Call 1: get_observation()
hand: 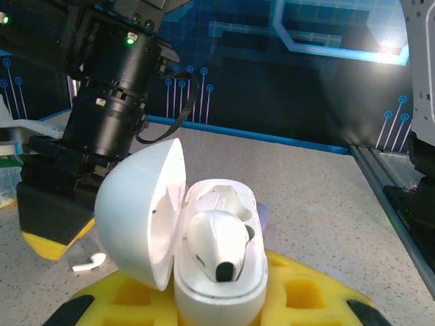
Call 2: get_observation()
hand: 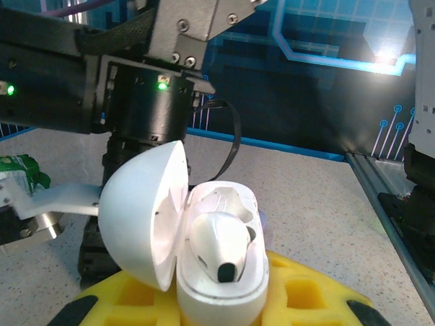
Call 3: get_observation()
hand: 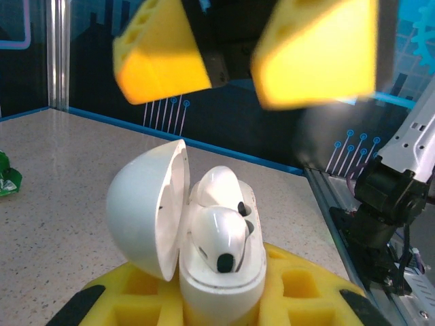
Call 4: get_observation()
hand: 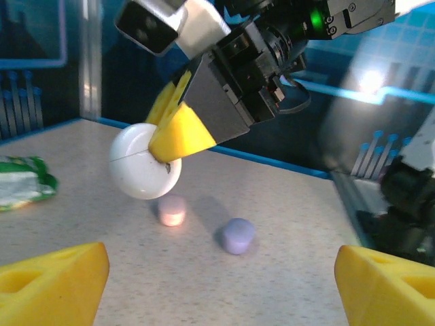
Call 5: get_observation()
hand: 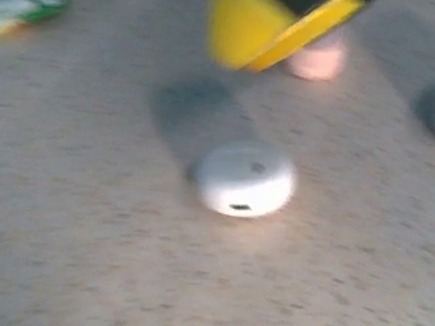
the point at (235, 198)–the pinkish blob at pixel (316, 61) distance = 5.0 inches.
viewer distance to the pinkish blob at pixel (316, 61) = 12.9 inches.
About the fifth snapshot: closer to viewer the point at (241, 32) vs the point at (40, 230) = The point at (241, 32).
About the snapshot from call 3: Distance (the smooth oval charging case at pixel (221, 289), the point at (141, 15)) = 5.3 inches.
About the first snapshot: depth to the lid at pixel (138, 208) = 2.4 inches.
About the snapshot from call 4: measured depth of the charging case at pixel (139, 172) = 6.3 inches.
